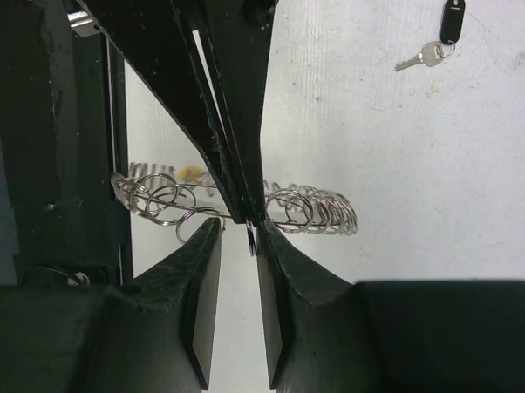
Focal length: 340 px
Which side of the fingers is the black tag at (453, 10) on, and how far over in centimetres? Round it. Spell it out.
Right: twenty-three centimetres.
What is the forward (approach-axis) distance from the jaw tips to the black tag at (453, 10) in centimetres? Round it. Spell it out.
Twenty-nine centimetres.
